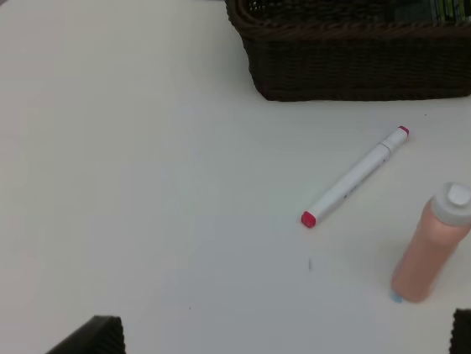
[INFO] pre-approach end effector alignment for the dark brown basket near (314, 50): right by 3.4cm, then up by 2.6cm
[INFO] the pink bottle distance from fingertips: 23.8cm
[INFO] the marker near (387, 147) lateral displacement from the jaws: right by 10.6cm
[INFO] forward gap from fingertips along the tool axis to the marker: 36.0cm
